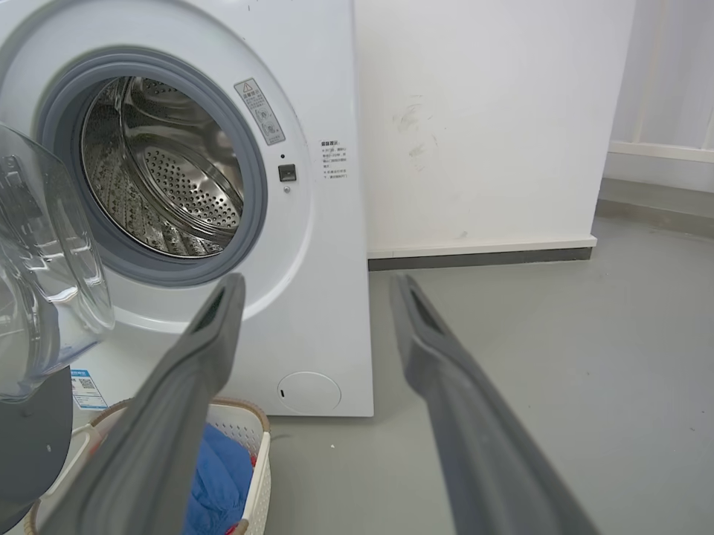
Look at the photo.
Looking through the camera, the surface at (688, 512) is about 21.7 inches away.
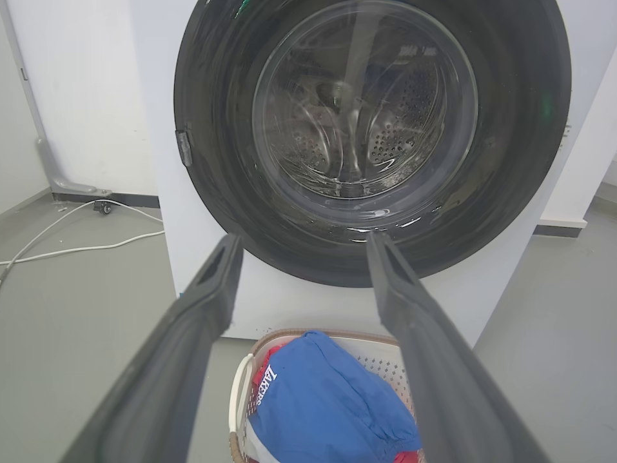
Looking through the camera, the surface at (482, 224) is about 17.7 inches away.
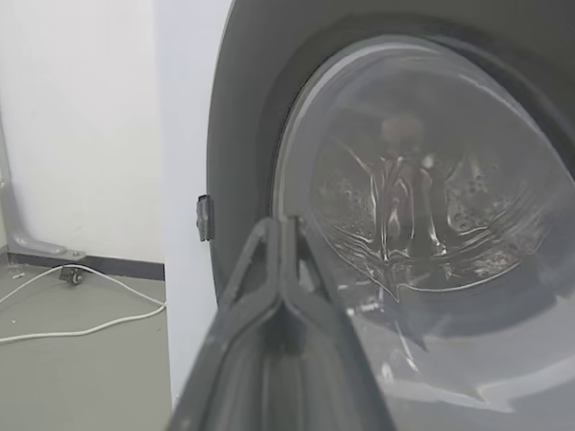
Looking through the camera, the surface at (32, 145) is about 46.7 inches away.
